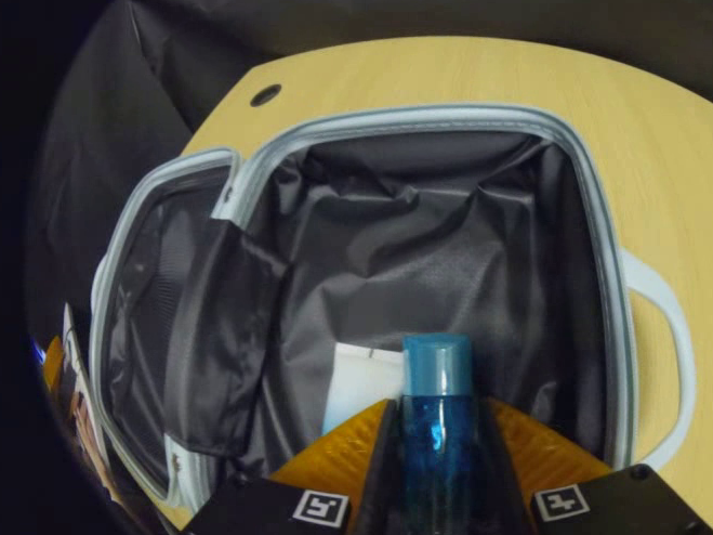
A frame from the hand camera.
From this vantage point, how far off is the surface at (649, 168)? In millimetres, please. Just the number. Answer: 216
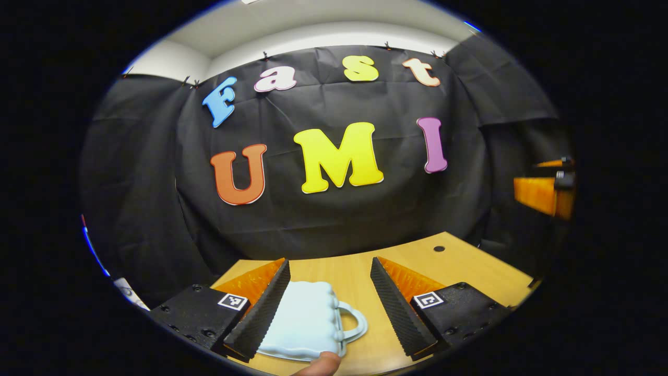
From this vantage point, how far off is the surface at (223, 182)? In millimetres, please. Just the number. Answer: 681
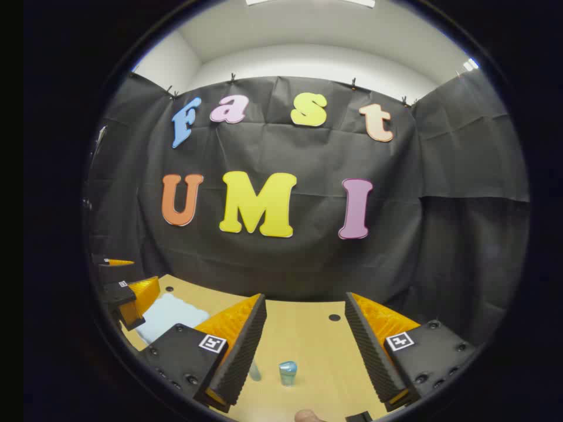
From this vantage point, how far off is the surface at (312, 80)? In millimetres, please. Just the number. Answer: 892
